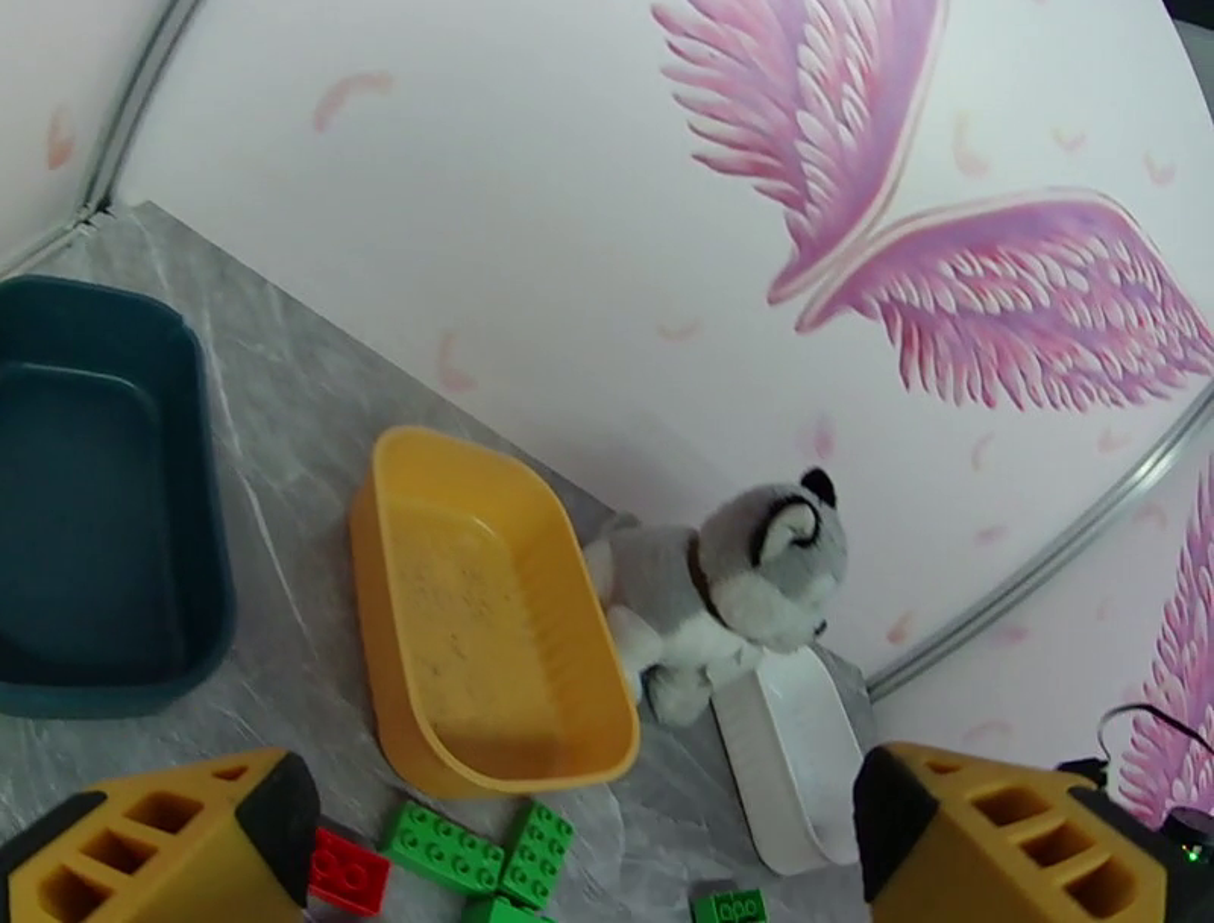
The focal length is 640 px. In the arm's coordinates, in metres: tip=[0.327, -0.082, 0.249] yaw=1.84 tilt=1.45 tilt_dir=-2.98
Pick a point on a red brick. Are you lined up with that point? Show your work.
Red brick: at (348, 873)
Where the gripper would land if lowered vertically: (238, 907)
Error right in the image: about 0.046 m
Error up in the image: about 0.037 m
Image right, in the arm's axes = (cos(yaw), sin(yaw)) = (cos(1.84), sin(1.84)) = (-0.266, 0.964)
Image up, in the arm's axes = (-sin(yaw), cos(yaw)) = (-0.964, -0.266)
Move = error right * image right + error up * image up = 0.046 * (-0.266, 0.964) + 0.037 * (-0.964, -0.266) = (-0.048, 0.035) m
Goal = tip + move = (0.327, -0.082) + (-0.048, 0.035) = (0.279, -0.047) m
Distance to move = sqrt((-0.048)^2 + 0.035^2) = 0.059 m
Lined up (within 0.02 m)? 0.059 >= 0.02, so no
